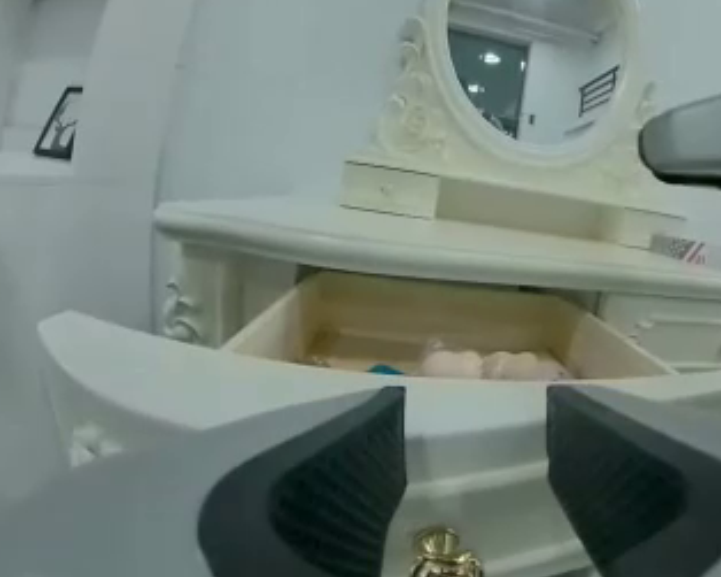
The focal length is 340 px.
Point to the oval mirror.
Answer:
(529, 56)

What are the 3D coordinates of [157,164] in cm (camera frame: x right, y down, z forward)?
(-47.9, -26.0, 76.5)

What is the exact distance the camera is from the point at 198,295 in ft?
1.234

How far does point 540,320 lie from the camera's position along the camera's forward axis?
15.19 inches

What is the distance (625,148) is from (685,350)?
0.525m

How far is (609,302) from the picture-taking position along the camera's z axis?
0.316 m

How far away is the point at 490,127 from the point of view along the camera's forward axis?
62.3 cm

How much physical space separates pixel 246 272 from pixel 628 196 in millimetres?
770

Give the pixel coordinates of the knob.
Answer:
(444, 568)

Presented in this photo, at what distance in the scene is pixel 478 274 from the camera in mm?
309

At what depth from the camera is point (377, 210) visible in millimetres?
592

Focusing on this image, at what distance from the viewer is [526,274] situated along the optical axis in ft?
1.003

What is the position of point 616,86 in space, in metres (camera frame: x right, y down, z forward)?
(0.572, -0.469, 0.562)

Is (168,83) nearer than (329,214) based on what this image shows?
No

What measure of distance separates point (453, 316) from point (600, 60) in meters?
0.734

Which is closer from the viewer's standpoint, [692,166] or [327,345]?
[692,166]

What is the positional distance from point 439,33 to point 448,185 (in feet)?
1.106

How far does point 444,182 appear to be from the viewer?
592mm

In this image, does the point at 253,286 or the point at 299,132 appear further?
the point at 299,132
